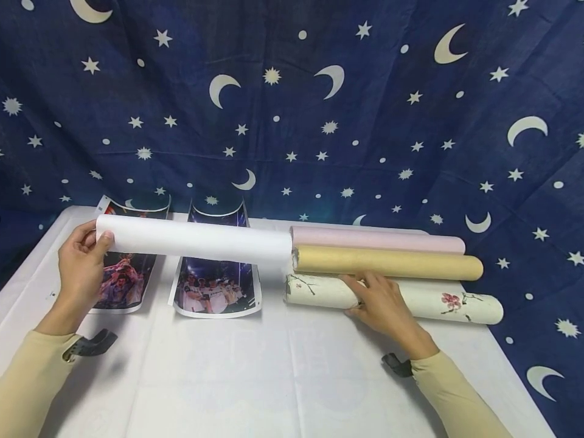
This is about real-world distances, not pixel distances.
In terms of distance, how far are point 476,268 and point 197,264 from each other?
631mm

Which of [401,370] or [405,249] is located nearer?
[401,370]

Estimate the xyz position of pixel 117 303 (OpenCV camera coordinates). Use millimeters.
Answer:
(-344, 186, 522)

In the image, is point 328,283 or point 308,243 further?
point 308,243

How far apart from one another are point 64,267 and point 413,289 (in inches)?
25.09

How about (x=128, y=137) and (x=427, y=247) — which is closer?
(x=128, y=137)

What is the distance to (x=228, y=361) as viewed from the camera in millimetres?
495

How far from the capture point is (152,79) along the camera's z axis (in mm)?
501

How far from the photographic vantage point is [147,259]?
1.876ft

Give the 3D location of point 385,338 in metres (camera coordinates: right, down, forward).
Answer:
(0.173, 0.251, 0.566)

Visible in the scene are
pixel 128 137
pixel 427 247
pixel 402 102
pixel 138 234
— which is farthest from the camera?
pixel 427 247

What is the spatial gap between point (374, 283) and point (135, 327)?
46.6cm

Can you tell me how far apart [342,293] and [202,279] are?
0.295 m

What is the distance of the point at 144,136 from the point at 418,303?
68.8cm

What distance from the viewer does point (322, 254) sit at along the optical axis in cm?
64.5

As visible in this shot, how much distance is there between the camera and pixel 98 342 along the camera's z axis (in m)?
0.367

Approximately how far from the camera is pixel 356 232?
714 mm

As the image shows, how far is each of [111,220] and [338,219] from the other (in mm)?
585

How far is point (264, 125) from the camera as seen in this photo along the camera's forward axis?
0.619 m

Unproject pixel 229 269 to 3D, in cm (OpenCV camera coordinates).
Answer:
(-14.1, 12.8, 63.3)

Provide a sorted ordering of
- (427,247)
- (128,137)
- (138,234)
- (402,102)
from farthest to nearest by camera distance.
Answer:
(427,247) → (402,102) → (128,137) → (138,234)

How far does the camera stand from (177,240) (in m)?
0.509

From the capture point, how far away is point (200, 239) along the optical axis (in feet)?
1.767
